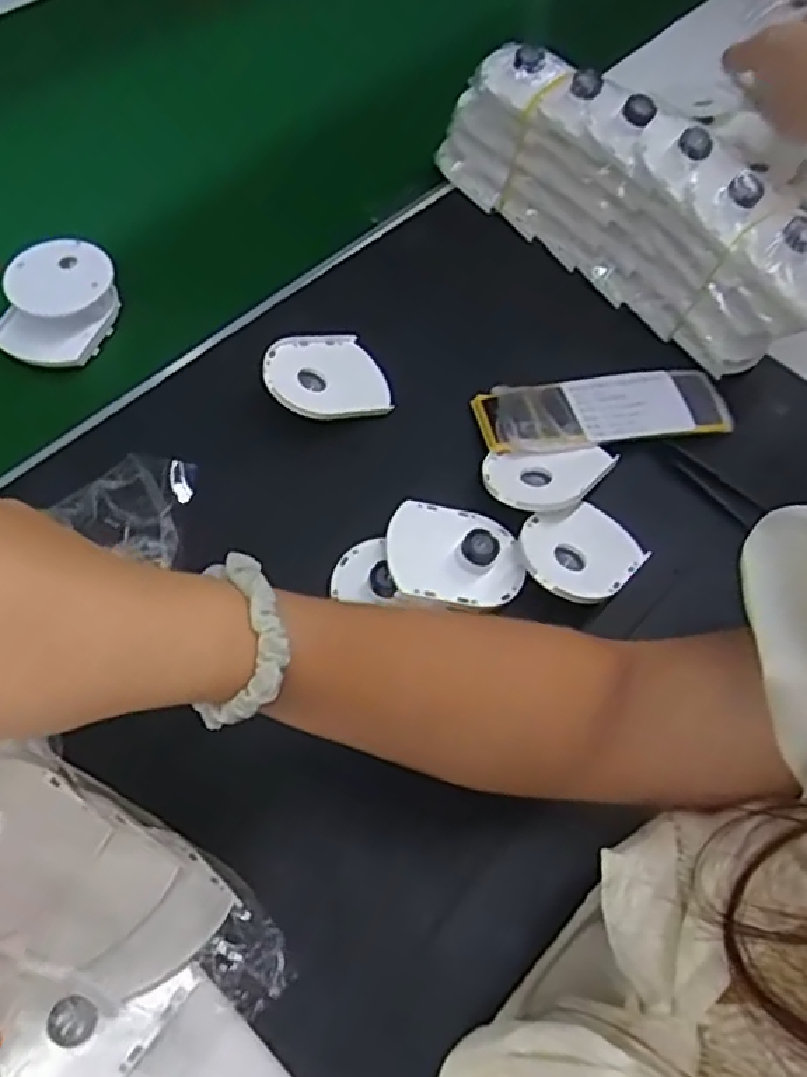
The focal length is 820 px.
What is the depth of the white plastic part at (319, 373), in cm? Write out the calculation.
Opposite edges: (262, 381), (385, 377)
Actual size ≈ 7.3 cm
Size in pixels = √((385 - 262)² + (381 - 377)²) = 123 px
Depth = focal length · actual size / size in pixels = 820 · 7.3 / 123 = 48.7 cm
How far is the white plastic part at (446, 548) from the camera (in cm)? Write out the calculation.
Opposite edges: (385, 542), (526, 572)
Actual size ≈ 7.6 cm
Size in pixels = √((526 - 385)² + (572 - 542)²) = 144 px
Depth = focal length · actual size / size in pixels = 820 · 7.6 / 144 = 43.3 cm
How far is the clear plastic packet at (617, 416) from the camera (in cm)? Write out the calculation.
Opposite edges: (477, 425), (721, 398)
Actual size ≈ 14.7 cm
Size in pixels = √((721 - 477)² + (425 - 398)²) = 245 px
Depth = focal length · actual size / size in pixels = 820 · 14.7 / 245 = 49.2 cm
